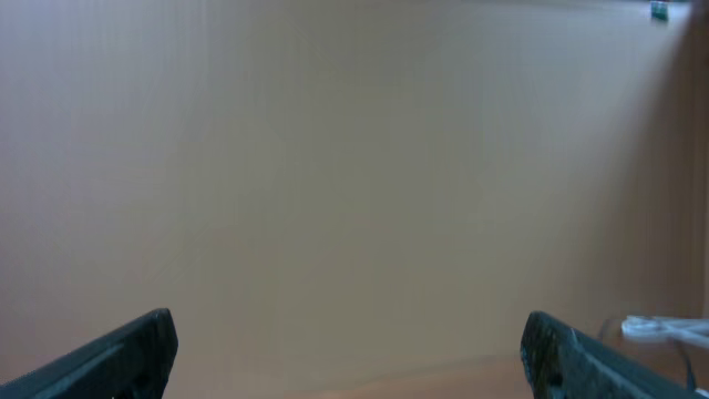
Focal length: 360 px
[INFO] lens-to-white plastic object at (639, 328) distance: 81.5 cm
